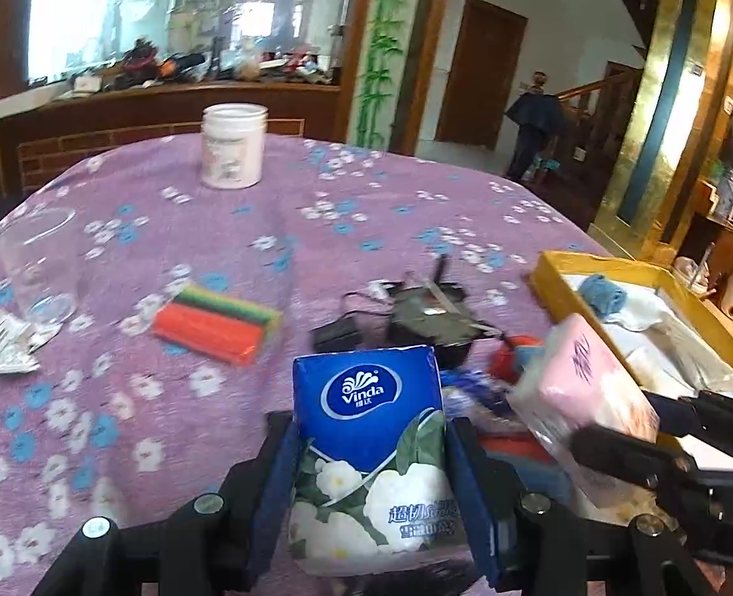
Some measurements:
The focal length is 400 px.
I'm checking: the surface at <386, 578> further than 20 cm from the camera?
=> no
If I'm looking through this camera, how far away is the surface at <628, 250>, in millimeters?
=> 1911 mm
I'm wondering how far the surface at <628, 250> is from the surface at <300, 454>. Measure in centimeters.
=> 238.4 cm
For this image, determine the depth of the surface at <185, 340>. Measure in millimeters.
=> 249 mm
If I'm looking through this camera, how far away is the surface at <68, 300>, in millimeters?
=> 257 mm
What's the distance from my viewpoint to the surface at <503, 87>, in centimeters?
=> 451.4 cm
